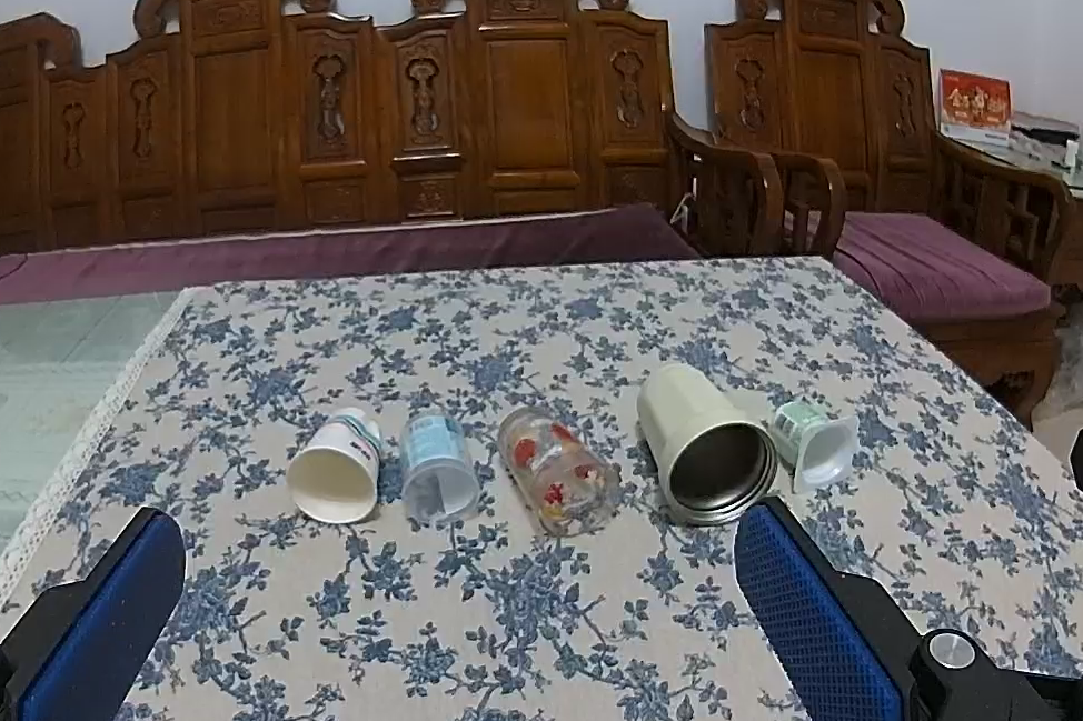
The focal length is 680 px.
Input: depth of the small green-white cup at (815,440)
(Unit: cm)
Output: approx. 50.0 cm
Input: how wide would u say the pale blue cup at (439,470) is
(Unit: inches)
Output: approx. 2.1 in
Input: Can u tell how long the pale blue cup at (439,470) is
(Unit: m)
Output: approx. 0.085 m
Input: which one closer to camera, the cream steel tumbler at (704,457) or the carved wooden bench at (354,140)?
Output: the cream steel tumbler
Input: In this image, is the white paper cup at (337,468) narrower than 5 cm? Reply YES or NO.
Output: NO
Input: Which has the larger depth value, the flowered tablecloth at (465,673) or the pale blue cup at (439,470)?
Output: the pale blue cup
